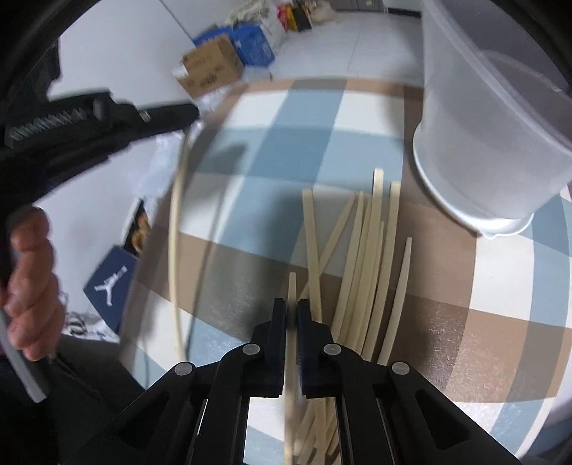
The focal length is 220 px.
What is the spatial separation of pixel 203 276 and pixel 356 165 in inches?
5.38

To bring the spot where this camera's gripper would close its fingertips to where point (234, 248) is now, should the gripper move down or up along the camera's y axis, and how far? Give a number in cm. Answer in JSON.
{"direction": "up", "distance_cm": 3.6}

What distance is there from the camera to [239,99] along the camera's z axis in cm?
20.7

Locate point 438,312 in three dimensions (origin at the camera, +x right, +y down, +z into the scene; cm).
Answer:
(8.8, 3.9, 10.8)

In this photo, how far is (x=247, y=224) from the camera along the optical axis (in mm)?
154

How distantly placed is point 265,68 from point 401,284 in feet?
4.022

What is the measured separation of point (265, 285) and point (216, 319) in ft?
0.142

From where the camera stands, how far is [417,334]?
0.356ft

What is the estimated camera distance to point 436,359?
10.1 centimetres

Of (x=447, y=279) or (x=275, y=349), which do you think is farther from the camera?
(x=447, y=279)

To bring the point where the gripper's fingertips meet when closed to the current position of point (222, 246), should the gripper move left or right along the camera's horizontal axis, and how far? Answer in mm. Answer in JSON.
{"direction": "left", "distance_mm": 51}

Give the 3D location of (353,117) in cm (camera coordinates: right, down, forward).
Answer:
(5.1, -11.0, 15.9)

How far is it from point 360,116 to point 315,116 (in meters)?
0.040

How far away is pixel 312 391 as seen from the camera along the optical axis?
0.066m

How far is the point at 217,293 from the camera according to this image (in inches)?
5.73

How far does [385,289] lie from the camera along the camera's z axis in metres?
0.119

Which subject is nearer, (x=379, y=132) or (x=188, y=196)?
(x=379, y=132)

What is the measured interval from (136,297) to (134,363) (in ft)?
0.221

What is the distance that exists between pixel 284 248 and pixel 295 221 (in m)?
0.019

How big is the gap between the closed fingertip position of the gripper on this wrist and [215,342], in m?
0.061

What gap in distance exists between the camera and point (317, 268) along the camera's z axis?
0.131 m

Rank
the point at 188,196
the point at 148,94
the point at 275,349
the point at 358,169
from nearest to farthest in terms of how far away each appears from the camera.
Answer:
the point at 275,349
the point at 358,169
the point at 188,196
the point at 148,94

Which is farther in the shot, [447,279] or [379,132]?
[379,132]

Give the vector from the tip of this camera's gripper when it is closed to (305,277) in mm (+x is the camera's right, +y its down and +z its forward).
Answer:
(7, -19, 3)

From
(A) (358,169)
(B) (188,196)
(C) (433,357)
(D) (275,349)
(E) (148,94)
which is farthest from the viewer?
(E) (148,94)

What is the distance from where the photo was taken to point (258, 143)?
178mm

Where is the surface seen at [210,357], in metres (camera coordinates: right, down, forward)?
(-0.058, 0.078, 0.135)
